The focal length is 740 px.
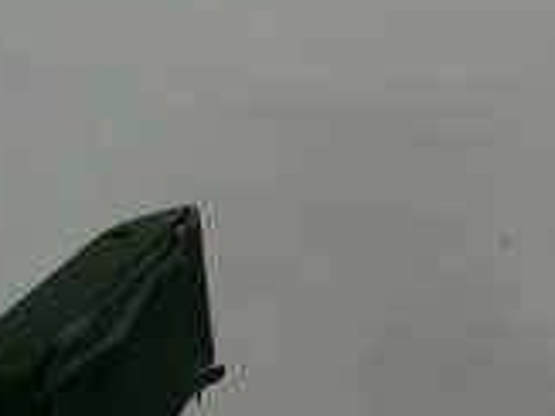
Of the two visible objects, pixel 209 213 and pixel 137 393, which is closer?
pixel 137 393

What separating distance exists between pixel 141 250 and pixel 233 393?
6.0 centimetres

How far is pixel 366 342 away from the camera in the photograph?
0.457ft

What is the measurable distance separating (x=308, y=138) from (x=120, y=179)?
4.1cm

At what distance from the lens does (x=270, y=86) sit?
180mm

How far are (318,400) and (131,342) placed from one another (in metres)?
0.063

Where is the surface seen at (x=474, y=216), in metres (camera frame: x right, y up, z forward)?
(0.041, -0.002, 0.149)

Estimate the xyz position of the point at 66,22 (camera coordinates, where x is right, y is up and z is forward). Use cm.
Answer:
(-5.2, 4.8, 20.6)

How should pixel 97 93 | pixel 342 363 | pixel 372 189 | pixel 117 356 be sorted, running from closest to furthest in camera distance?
pixel 117 356
pixel 342 363
pixel 372 189
pixel 97 93

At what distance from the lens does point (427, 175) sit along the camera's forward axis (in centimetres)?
15.7

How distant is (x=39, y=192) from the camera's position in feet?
0.570

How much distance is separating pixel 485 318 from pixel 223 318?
50 mm

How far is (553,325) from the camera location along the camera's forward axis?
0.436ft

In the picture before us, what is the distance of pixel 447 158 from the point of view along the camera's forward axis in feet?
0.522

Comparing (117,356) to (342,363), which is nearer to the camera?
(117,356)

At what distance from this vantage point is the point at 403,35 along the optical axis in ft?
0.599

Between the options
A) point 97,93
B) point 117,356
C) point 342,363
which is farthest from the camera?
point 97,93

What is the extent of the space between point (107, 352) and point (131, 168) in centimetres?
10.2

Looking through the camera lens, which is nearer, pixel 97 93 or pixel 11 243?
pixel 11 243

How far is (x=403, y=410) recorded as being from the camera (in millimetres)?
130

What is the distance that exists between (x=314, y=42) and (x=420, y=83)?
0.030 metres

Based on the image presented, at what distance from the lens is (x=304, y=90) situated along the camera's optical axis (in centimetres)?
17.8

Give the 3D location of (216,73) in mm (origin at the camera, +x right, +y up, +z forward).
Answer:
(-14, 32, 186)
